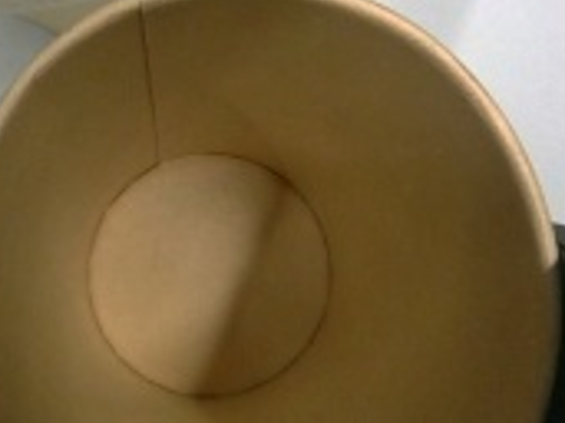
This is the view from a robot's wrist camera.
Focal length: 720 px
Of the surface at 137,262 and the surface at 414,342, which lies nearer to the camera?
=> The surface at 414,342
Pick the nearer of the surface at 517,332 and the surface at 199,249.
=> The surface at 517,332
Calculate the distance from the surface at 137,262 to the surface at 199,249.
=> 1.4 centimeters
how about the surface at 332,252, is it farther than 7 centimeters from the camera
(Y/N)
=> Y
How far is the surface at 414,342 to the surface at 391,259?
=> 1.7 centimeters
